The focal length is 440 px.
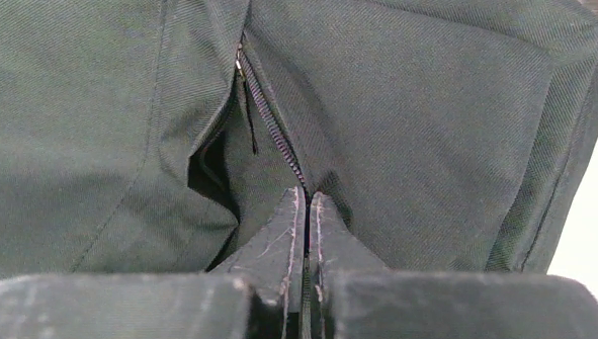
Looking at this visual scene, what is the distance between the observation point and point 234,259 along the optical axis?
0.298 feet

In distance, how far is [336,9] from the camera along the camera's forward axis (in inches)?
8.12

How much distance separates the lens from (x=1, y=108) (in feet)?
0.816

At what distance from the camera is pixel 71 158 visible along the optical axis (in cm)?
24.1

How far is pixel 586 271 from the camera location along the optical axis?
294mm

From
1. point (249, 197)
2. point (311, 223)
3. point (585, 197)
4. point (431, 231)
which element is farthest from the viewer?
point (585, 197)

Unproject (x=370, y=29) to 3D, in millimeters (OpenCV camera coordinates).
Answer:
(34, -66, 203)

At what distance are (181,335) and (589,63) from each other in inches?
8.11

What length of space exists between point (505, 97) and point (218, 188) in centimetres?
14.8

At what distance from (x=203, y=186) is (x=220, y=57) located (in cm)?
6.8

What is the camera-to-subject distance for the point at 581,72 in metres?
0.180

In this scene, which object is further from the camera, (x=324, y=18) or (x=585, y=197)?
(x=585, y=197)

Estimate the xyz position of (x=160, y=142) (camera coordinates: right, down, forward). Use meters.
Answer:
(-0.072, -0.014, 0.229)

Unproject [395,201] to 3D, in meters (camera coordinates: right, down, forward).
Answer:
(0.044, 0.015, 0.201)

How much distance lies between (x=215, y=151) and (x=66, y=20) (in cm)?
10.1

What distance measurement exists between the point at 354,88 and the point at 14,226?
20.5cm

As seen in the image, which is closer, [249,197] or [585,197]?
[249,197]

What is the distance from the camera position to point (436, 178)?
7.86 inches

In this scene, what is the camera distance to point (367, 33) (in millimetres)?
203

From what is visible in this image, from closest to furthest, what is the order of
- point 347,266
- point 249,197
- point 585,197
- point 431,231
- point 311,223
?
point 347,266
point 311,223
point 431,231
point 249,197
point 585,197

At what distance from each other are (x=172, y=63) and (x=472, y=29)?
148 millimetres

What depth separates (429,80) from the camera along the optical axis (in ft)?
0.653

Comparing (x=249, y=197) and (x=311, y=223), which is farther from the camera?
(x=249, y=197)
